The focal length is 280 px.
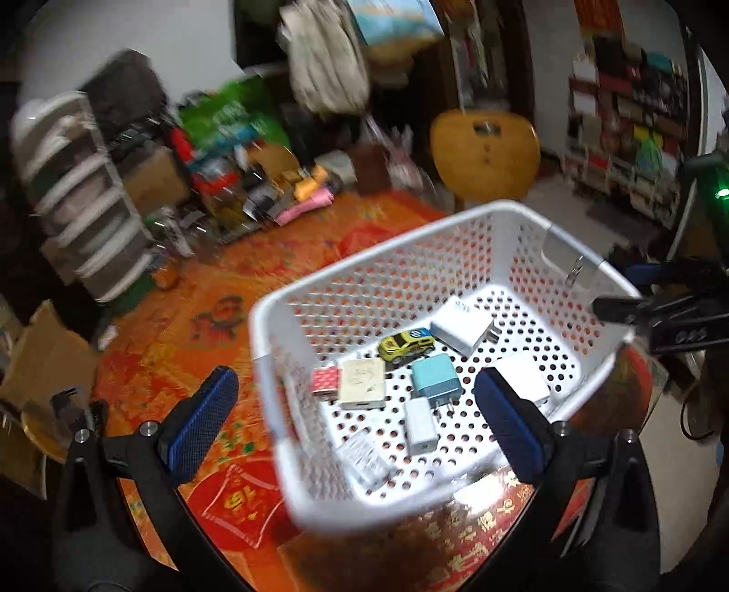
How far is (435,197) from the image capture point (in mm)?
1076

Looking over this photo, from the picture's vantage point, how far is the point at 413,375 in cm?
26.6

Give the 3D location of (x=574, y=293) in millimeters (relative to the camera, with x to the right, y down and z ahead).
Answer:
(229, 7, 228)

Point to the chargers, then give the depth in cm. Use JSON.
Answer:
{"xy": [432, 375], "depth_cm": 25.5}

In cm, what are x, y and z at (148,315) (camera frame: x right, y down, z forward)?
(-47.9, 6.7, 51.4)

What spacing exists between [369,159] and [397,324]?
0.426 metres

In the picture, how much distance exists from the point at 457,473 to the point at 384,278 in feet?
0.686

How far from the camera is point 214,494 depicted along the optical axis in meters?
0.229

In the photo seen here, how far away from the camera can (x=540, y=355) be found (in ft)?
0.852

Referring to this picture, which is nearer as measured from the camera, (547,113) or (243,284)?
(243,284)

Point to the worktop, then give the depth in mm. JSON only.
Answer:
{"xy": [150, 364], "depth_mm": 402}

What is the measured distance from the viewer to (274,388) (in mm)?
185

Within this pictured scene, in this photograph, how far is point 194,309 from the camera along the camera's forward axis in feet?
1.599

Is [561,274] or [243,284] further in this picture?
[243,284]

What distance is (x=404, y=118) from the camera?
950 mm

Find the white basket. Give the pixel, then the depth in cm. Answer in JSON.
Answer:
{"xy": [403, 275], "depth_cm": 30.2}

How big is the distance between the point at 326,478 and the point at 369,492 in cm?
7.3

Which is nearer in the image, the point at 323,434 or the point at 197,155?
the point at 323,434

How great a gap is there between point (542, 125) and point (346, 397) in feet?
10.875

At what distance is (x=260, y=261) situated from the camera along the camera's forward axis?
21.61 inches
